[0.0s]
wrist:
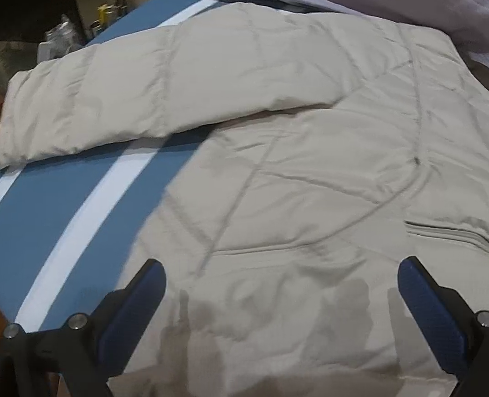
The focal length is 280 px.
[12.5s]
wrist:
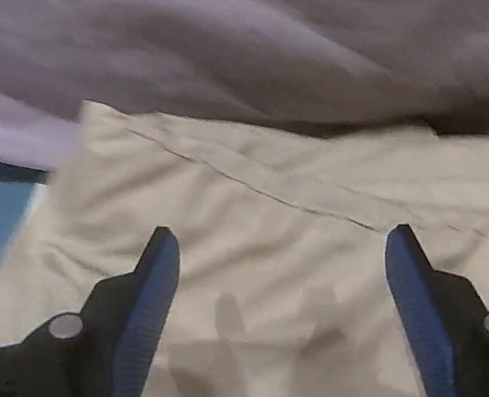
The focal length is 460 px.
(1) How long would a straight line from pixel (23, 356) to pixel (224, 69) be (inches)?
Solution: 7 inches.
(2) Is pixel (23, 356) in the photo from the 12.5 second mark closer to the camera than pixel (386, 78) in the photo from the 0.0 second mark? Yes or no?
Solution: Yes.
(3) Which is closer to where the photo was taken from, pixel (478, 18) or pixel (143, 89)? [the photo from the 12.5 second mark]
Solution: Pixel (478, 18).
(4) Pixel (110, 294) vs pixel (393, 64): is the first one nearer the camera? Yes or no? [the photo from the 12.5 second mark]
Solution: Yes.
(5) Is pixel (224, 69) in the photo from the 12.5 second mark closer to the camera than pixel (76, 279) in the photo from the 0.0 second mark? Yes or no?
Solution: No.
